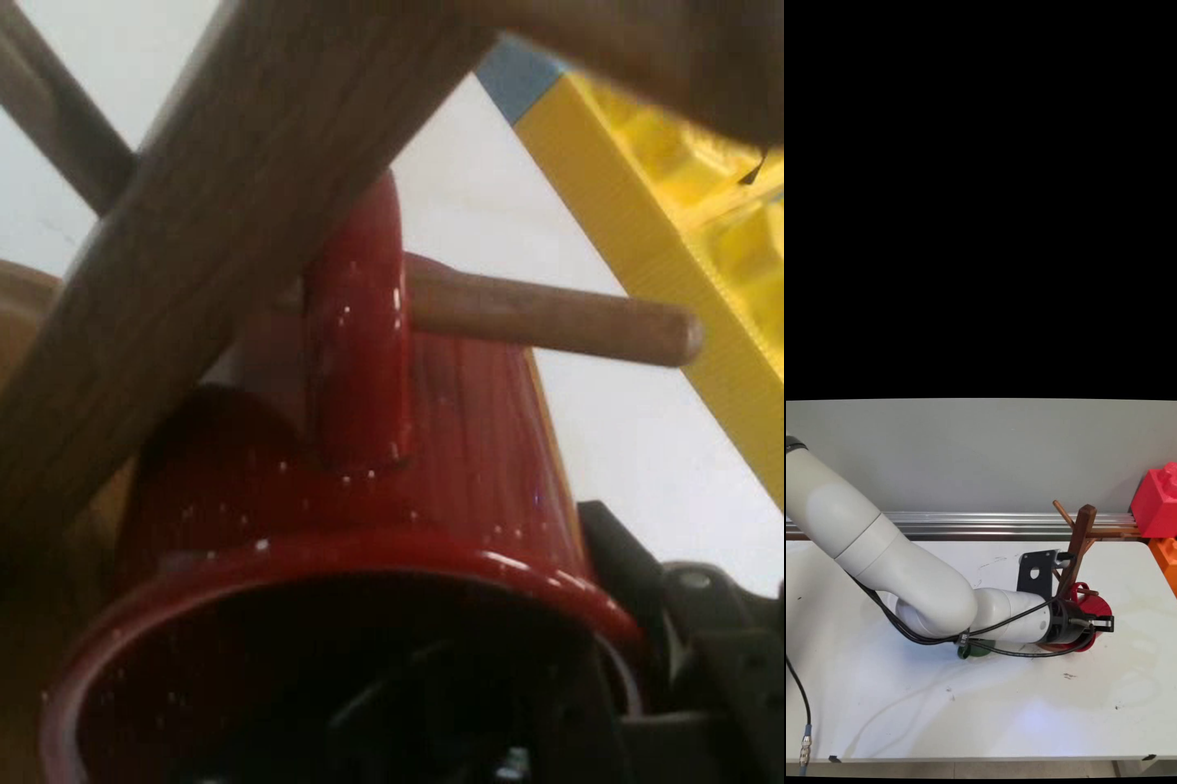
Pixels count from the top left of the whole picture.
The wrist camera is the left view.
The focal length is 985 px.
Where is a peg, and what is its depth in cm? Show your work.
Location: (564, 319)
Edge pixels: (410, 296), (702, 341)
Span in the image = √((702 − 410)² + (341 − 296)²) = 295 px
Physical span ≈ 4.2 cm
Distance = focal length × physical span / span in the image = 985 × 4.2 / 295 = 14.0 cm
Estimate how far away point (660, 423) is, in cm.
42.9
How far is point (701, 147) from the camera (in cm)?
73.8
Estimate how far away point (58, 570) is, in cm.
23.6
